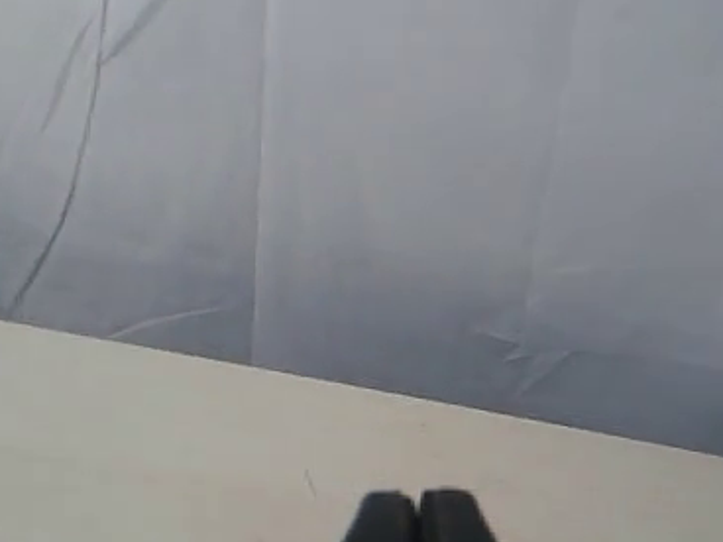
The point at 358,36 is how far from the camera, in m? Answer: 0.743
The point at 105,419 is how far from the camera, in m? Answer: 0.669
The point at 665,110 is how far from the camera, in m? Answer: 0.719
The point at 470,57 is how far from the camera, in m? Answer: 0.732
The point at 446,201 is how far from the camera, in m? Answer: 0.786
